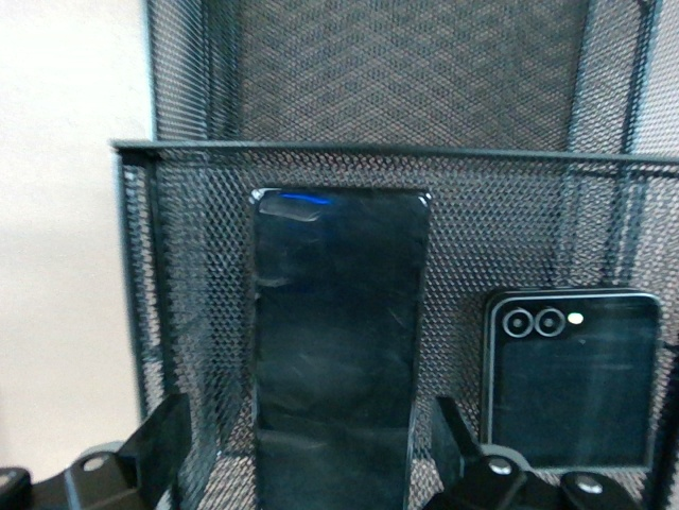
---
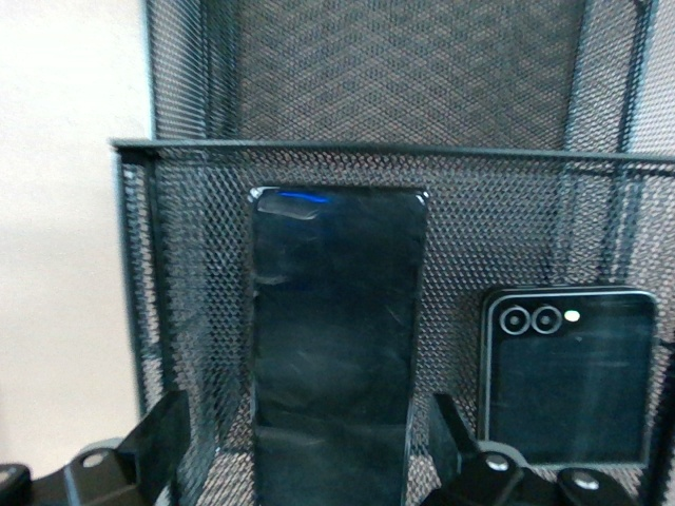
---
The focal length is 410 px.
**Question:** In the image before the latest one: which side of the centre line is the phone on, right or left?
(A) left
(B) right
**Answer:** B

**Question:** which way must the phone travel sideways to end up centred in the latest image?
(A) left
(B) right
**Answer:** A

